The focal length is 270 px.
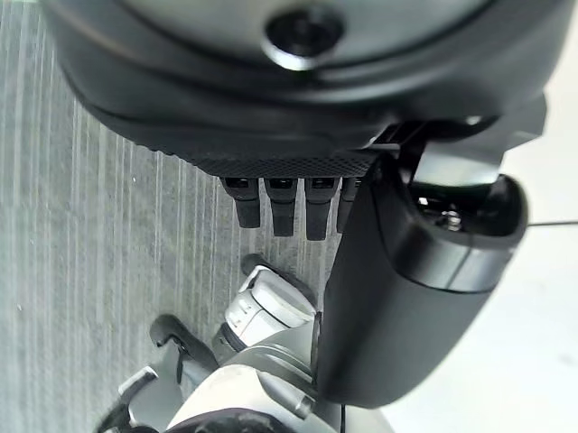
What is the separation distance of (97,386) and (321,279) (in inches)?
20.29

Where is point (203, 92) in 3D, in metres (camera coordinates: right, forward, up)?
(-0.018, 0.050, 0.025)

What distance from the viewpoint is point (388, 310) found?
0.213ft

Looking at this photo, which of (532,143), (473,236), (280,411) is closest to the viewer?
(473,236)

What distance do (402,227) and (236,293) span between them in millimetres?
579

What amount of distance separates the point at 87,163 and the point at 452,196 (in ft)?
2.177

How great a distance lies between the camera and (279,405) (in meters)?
0.116

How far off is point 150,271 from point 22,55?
0.473m

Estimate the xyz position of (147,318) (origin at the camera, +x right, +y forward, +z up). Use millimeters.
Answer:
(-322, 570, -189)

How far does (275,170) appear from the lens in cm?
9.7

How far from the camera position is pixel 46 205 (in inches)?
20.74

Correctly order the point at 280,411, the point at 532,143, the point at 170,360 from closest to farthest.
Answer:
1. the point at 280,411
2. the point at 532,143
3. the point at 170,360

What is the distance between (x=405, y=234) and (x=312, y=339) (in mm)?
135

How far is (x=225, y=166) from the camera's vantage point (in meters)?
0.095

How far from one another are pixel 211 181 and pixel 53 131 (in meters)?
0.304

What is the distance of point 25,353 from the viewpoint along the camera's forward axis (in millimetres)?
539

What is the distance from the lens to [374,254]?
0.064m

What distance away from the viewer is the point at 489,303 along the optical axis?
0.957 ft

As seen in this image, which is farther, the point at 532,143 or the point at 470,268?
the point at 532,143

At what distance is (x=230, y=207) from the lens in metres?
0.578

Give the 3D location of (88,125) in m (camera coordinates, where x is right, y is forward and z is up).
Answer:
(-0.413, 0.527, 0.199)

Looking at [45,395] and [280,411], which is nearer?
[280,411]
